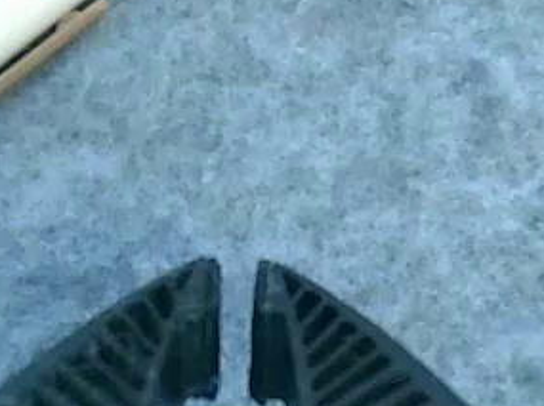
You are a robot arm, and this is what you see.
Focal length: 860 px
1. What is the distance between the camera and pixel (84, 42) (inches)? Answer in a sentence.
From where the picture was taken, pixel (84, 42) is about 5.8 inches away.
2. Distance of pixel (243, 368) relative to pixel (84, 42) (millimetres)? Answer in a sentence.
The Euclidean distance from pixel (84, 42) to pixel (243, 368) measures 61 millimetres.
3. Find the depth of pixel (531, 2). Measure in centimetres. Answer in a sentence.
Pixel (531, 2) is at a depth of 14.8 centimetres.
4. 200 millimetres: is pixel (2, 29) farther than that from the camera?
no
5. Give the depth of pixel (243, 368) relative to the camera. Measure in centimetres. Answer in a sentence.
The estimated depth of pixel (243, 368) from the camera is 14.0 centimetres.
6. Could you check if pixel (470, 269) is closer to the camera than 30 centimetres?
yes
